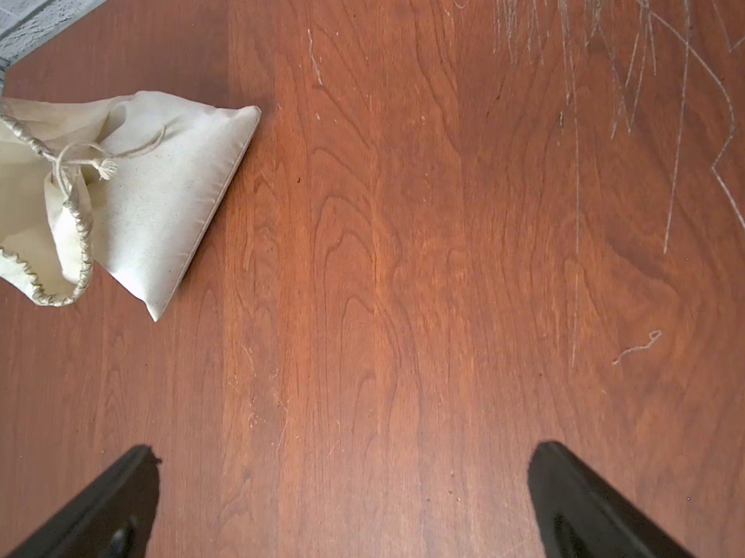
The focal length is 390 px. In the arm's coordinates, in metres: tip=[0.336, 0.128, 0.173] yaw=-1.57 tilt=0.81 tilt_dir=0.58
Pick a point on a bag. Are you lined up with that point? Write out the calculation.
Bag: pixel (115, 190)
Where the gripper would land if it went straight down: (483, 384)
Offset right in the picture ≈ -0.240 m
Offset up in the picture ≈ 0.123 m
Picture right, in the arm's axes = (cos(yaw), sin(yaw)) = (cos(-1.57), sin(-1.57)) = (0.001, -1.000)
Picture up, in the arm's axes = (-sin(yaw), cos(yaw)) = (1.000, 0.001)
Move = offset right × picture right + offset up × picture up = -0.240 × (0.001, -1.000) + 0.123 × (1.000, 0.001) = (0.123, 0.240) m
Goal = tip + move = (0.336, 0.128) + (0.123, 0.240) = (0.459, 0.368) m
Length of the move = √(0.123² + 0.240²) = 0.270 m
Lined up (within 0.02 m)? 0.270 ≥ 0.02, so no
